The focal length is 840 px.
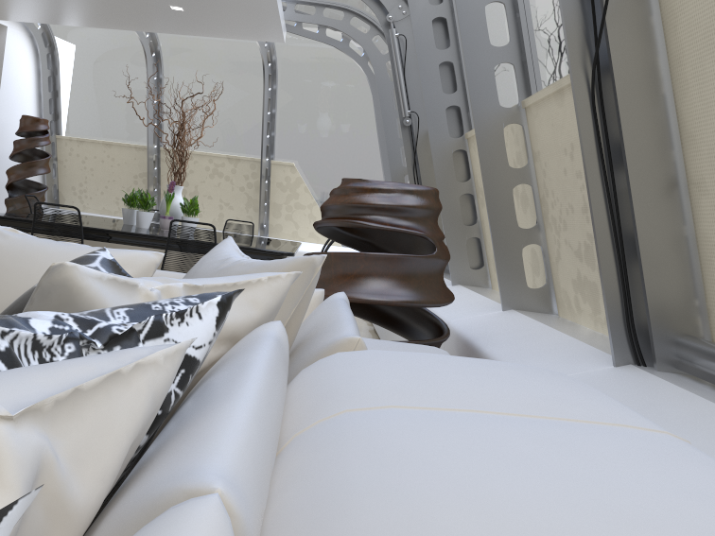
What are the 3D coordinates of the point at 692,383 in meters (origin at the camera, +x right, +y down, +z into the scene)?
(0.92, 0.32, 2.34)

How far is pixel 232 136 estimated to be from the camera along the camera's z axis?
10.8 meters

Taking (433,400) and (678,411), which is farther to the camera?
(678,411)

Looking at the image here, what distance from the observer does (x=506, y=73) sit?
178 inches

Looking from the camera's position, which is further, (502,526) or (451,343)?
(451,343)

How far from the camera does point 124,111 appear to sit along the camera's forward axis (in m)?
11.0

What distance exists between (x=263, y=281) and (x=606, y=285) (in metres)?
1.40

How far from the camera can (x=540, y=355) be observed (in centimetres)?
293

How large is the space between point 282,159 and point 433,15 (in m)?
5.41

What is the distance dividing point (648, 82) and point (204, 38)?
28.2 feet

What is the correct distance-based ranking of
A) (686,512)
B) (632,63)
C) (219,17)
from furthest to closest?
(219,17) > (632,63) > (686,512)

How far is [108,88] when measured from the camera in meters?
11.0

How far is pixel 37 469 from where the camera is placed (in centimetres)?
58

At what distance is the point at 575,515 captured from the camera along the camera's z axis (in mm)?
648

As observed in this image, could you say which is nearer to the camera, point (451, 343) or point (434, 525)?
point (434, 525)

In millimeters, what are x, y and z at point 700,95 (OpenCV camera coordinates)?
(916, -463, 2254)

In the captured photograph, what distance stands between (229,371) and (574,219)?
9.03 ft

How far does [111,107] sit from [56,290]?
34.7 ft

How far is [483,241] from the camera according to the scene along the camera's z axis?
5629mm

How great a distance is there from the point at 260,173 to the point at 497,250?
680 centimetres

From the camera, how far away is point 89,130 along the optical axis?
11204 mm

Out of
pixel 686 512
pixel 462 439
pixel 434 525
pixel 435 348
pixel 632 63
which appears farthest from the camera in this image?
pixel 435 348

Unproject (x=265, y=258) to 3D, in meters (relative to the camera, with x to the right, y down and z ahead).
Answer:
(-0.73, -0.08, 6.62)
